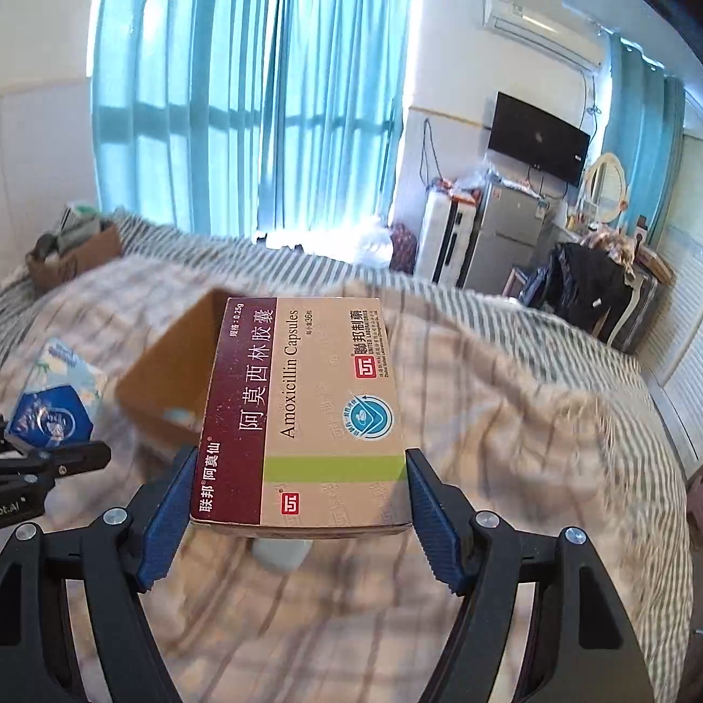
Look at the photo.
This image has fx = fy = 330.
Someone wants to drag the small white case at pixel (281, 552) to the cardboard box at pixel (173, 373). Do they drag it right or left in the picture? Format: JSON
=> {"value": "left"}
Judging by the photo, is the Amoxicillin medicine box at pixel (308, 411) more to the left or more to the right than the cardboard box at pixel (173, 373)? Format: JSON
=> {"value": "right"}
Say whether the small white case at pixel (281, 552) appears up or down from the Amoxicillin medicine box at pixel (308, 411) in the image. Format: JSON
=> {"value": "down"}
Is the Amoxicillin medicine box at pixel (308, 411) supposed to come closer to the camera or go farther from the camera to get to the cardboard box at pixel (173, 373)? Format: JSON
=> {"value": "farther"}
